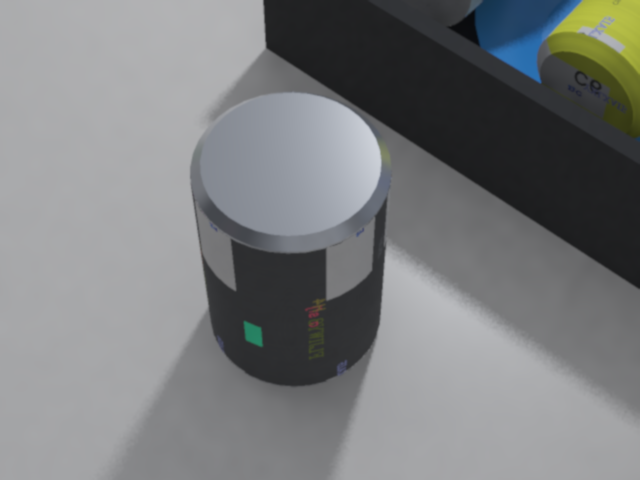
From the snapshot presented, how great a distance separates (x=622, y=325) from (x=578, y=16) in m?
0.136

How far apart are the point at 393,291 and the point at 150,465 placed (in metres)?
0.131

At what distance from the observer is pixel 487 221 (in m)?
0.568

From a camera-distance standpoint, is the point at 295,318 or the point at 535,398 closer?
the point at 295,318

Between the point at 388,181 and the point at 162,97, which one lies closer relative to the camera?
the point at 388,181

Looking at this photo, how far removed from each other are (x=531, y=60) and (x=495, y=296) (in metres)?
0.133

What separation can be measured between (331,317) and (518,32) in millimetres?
217

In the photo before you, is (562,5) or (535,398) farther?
(562,5)

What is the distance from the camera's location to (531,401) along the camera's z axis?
516 mm

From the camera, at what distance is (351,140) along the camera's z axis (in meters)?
0.454

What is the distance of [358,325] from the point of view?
1.623 feet

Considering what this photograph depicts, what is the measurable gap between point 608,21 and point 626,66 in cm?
2.3

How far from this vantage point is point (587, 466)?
50.0 cm

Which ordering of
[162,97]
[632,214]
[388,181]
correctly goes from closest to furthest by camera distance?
1. [388,181]
2. [632,214]
3. [162,97]

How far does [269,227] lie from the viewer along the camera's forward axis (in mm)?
432

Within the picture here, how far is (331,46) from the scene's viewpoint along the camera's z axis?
23.13 inches

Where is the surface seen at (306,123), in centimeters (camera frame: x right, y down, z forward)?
(-0.5, -4.3, 45.9)

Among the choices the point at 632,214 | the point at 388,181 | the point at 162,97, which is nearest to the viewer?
the point at 388,181

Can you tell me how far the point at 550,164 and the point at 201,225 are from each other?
166 mm

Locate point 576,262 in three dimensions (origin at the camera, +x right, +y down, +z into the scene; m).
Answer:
(0.116, 0.010, 0.555)

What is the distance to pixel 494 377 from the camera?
20.57 inches

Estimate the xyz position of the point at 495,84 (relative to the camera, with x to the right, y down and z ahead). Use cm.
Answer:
(7.4, -6.6, 52.1)

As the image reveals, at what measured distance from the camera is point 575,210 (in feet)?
1.775
